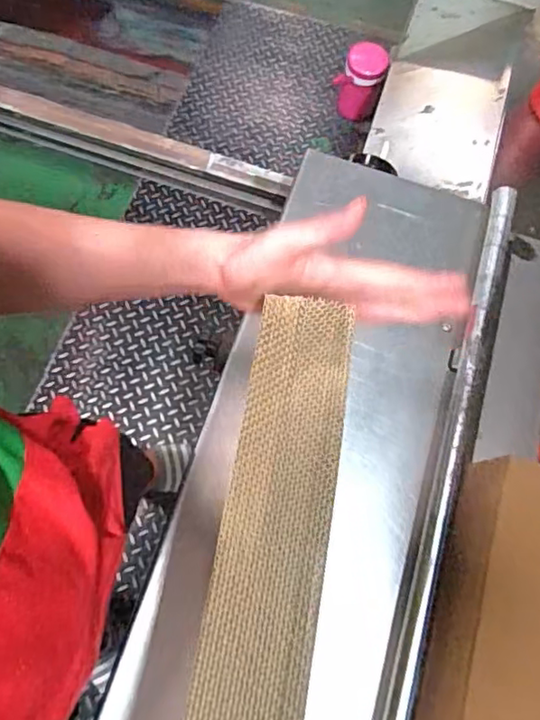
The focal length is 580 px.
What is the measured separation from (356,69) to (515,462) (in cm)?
132.2

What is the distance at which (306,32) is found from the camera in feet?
6.396

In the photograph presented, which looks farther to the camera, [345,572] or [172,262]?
[345,572]

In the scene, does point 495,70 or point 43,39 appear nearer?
point 495,70

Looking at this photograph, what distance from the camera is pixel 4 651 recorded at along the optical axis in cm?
36.1

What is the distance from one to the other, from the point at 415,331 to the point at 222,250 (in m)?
0.487

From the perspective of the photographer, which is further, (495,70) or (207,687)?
(495,70)

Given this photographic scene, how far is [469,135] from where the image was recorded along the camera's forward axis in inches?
44.63

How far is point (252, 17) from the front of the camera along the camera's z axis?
6.451ft

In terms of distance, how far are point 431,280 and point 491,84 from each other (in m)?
0.996

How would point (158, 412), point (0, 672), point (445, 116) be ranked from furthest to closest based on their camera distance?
point (445, 116) > point (158, 412) > point (0, 672)

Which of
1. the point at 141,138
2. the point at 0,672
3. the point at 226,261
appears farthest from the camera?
the point at 141,138

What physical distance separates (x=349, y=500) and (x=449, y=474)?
139 mm

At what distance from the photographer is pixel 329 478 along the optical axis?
1.281 ft

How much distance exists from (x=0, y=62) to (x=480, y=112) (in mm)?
1999

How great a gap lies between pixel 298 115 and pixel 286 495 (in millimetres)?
1659

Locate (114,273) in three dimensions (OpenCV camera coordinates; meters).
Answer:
(-0.120, -0.070, 0.440)

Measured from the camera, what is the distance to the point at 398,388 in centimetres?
84.0

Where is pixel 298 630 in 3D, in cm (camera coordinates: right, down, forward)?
(1.6, 15.1, 37.5)

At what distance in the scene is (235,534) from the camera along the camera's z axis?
38.4 centimetres

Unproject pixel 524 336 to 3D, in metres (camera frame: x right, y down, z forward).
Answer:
(0.417, -0.049, 0.987)

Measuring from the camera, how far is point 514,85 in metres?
1.208

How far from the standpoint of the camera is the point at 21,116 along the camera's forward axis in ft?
3.723
